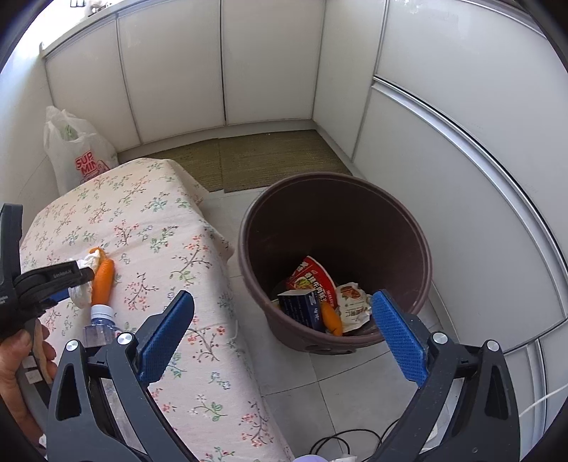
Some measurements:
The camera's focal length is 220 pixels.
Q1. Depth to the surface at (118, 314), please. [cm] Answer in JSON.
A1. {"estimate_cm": 20.8}

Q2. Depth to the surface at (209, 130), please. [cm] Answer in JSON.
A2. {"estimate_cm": 88.7}

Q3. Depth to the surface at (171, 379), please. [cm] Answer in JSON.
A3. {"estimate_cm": 17.3}

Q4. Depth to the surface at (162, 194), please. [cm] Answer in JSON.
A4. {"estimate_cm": 33.9}

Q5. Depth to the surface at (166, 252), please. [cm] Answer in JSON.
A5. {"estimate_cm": 27.3}

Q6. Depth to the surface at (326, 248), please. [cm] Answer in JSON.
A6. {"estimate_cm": 45.8}

